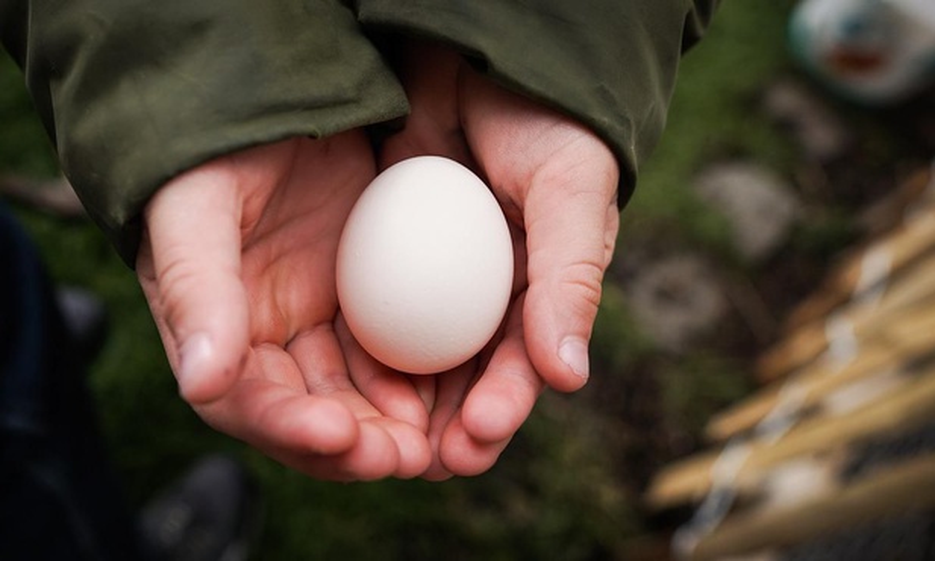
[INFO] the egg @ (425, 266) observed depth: 32.2 cm
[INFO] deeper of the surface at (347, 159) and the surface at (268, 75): The surface at (347, 159)
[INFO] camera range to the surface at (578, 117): 32.1 cm
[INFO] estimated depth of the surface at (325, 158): 34.7 cm
